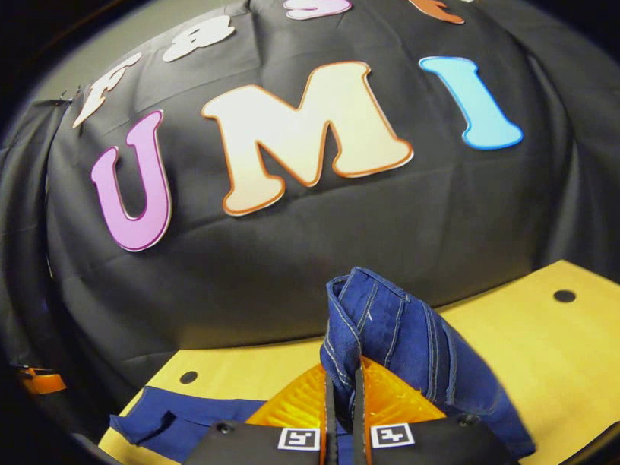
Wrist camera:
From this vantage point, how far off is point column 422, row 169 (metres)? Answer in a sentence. From the viewpoint of this photo, point column 422, row 169 is 0.414 metres away.
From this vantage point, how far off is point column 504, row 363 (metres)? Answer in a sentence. From the viewpoint of this photo, point column 504, row 363 is 0.238 metres away.
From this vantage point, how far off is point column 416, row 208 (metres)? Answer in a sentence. From the viewpoint of this photo, point column 416, row 208 is 0.429 metres away.
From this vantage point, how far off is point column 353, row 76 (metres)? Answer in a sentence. From the viewpoint of this photo, point column 353, row 76 is 0.394 metres away.
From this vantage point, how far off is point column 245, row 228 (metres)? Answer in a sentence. From the viewpoint of this photo, point column 245, row 228 is 0.462 metres away.
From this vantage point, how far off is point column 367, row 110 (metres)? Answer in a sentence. From the viewpoint of this photo, point column 367, row 110 is 0.410 metres away.
